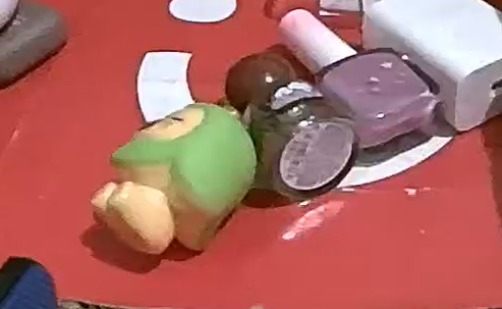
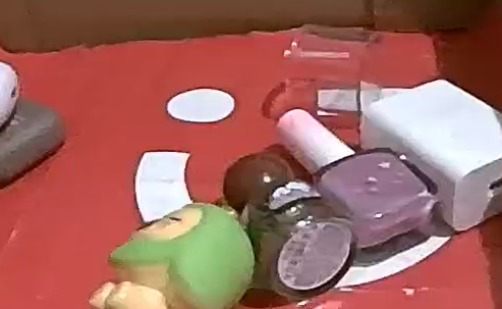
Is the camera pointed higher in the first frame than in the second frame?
no
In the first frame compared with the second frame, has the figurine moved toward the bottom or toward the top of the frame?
toward the top
